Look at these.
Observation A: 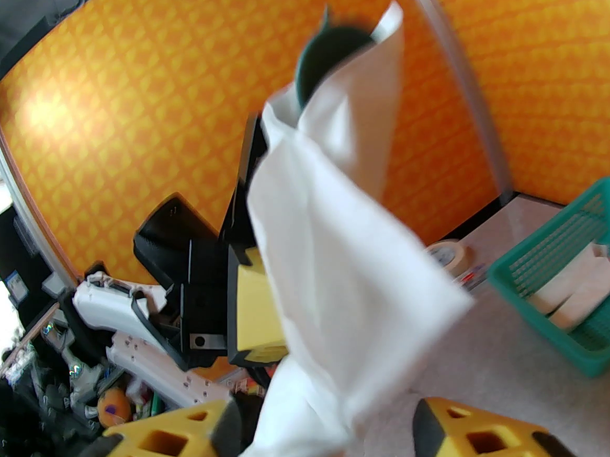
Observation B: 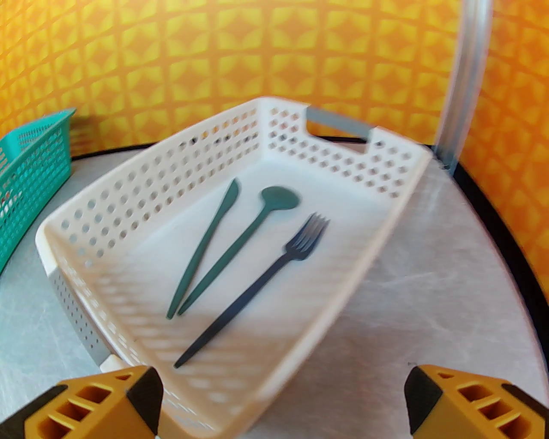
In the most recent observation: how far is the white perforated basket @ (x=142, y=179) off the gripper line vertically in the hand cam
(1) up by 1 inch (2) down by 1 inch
1
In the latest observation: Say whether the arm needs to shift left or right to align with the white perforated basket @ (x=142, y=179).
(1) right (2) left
2
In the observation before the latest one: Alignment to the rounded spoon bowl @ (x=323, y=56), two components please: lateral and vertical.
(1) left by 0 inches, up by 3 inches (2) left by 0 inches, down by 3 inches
1
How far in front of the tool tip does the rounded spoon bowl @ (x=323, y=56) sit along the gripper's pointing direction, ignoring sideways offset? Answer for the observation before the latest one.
2 inches
